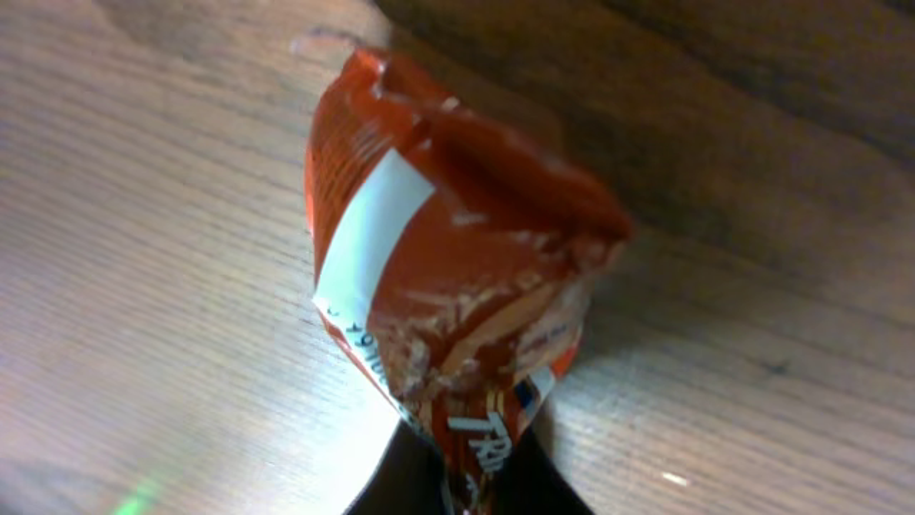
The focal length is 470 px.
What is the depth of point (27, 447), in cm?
19.5
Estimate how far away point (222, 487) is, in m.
0.16
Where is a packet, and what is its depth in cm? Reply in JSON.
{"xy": [472, 231], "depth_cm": 5.9}
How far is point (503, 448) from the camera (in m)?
0.07
